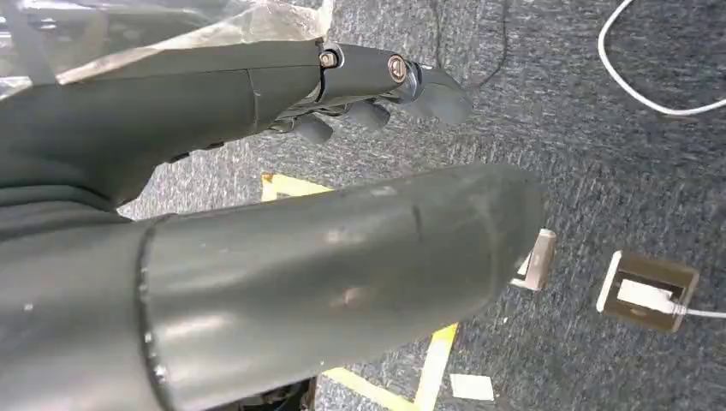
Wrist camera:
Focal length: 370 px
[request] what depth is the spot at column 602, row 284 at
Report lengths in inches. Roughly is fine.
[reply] 25 inches
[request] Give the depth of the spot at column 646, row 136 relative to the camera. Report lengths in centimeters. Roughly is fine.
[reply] 58 centimeters
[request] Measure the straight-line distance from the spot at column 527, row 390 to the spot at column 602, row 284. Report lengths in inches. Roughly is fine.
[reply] 11 inches
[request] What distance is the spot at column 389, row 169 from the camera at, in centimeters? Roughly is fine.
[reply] 78 centimeters
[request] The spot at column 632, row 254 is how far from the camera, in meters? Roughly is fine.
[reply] 0.61 meters
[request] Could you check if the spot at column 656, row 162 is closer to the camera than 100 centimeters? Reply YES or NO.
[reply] YES
